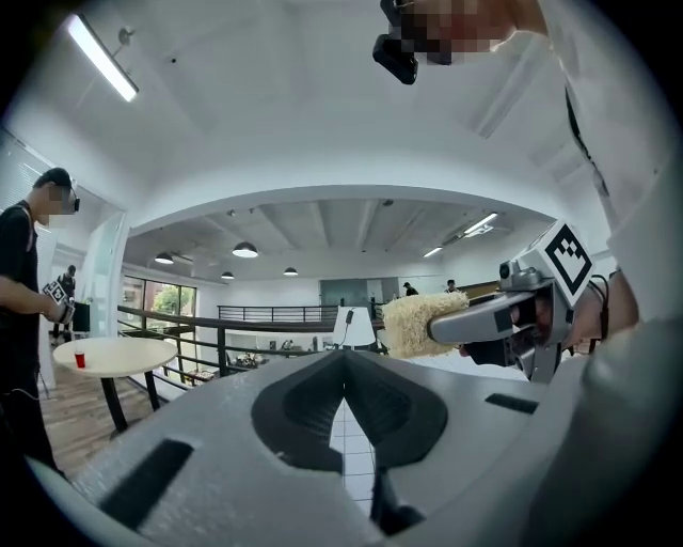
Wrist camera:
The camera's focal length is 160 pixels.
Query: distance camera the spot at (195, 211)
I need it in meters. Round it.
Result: 1.40
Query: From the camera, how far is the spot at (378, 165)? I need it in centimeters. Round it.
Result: 138
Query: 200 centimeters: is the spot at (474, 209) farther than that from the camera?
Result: Yes.
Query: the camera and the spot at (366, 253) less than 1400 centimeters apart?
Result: Yes.
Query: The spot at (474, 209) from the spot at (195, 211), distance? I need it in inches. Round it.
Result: 241
